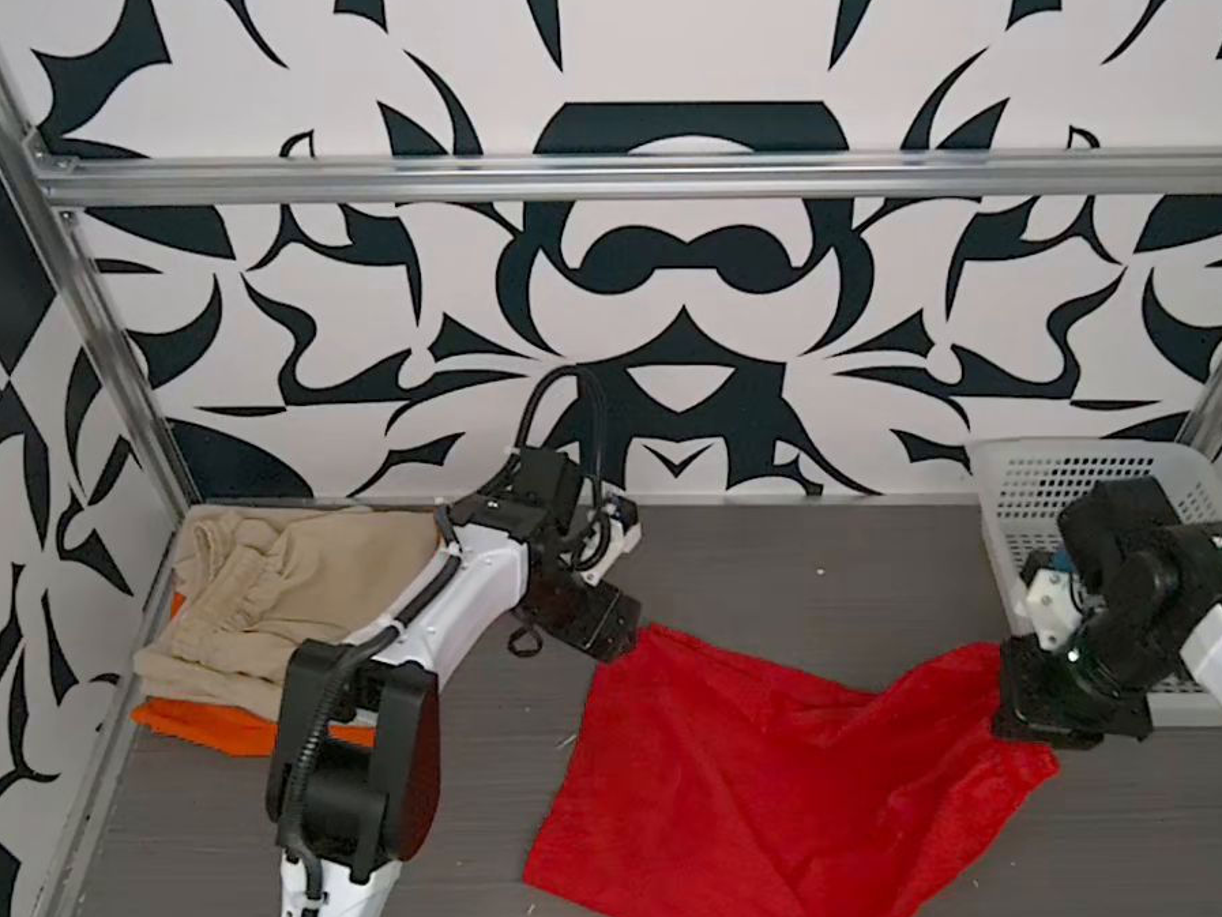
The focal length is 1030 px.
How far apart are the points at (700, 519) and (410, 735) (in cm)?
67.6
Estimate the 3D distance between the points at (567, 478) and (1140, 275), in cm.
65.1
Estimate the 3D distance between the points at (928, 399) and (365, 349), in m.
0.640
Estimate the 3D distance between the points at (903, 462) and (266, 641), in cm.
75.2
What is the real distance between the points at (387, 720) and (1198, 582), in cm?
45.8
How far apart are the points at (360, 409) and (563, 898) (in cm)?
61.3
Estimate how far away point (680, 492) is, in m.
1.277
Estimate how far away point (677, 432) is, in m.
1.213
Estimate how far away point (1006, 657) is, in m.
0.721
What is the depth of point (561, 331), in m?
1.116
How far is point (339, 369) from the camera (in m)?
1.149
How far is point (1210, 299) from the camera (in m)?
1.077
